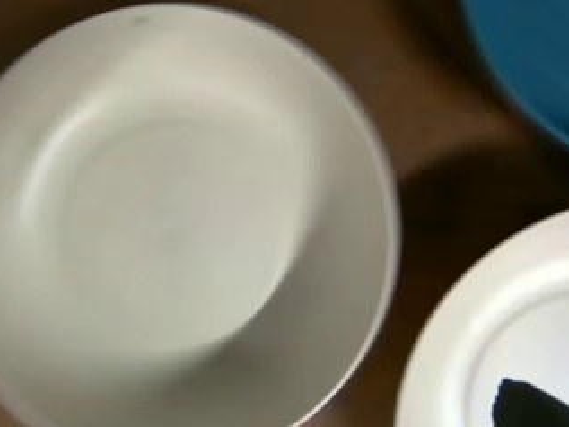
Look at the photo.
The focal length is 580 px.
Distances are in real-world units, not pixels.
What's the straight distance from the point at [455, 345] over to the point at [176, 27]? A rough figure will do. Approximately 8 in
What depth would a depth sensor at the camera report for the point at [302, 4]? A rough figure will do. Approximately 12 in
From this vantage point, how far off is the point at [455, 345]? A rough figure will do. Approximately 11 in
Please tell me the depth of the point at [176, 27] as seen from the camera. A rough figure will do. Approximately 10 in
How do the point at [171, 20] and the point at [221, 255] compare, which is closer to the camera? The point at [171, 20]
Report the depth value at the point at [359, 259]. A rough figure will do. Approximately 11 in
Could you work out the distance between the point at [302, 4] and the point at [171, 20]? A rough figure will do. Approximately 3 in
